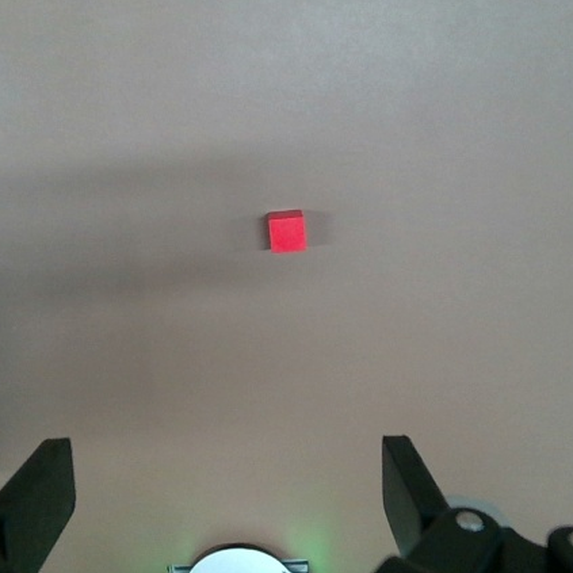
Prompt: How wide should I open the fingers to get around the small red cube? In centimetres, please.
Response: roughly 3.5 cm

